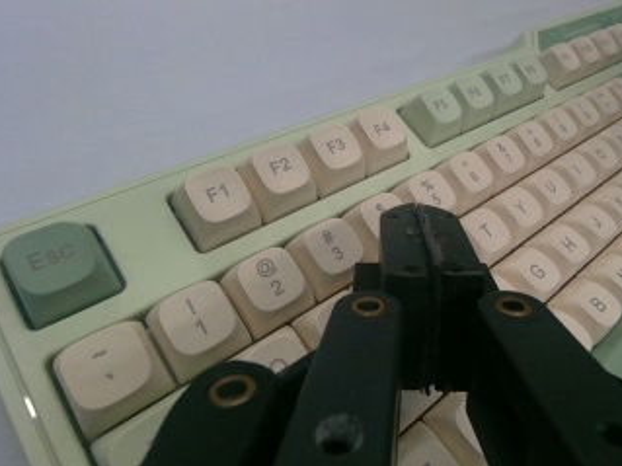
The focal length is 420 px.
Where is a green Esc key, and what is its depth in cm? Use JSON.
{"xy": [65, 277], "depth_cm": 8.8}
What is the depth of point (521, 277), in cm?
12.6
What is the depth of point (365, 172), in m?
0.135
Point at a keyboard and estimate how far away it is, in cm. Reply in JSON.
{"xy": [180, 275], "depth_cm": 10.3}
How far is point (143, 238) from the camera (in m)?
0.105
